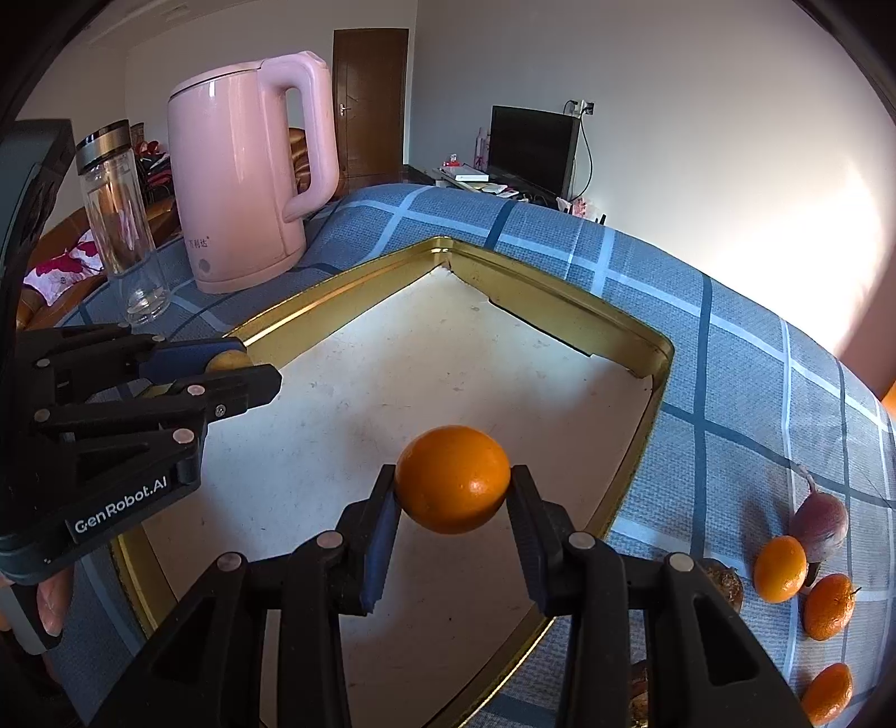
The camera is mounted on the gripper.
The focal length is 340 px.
Operator: is the orange seen at (452, 476) left or right of the pink kettle in this picture? Return JSON.
Robot: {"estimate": "right"}
Operator: To get to the pink kettle in this view, which way must the gold tin tray seen at (546, 302) slide, left or right? Return JSON.
Robot: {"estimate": "left"}
Operator: To be placed on the gold tin tray seen at (546, 302), does the orange seen at (452, 476) have to go down or up in the frame? Return JSON.
Robot: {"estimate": "up"}
Operator: Is the orange seen at (452, 476) too wide for a 2.4 centimeters grip? Return JSON.
Robot: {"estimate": true}
Operator: To get the pink kettle to the orange seen at (452, 476), which way does it have to go in the frame: down or up? Return JSON.
Robot: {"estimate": "down"}
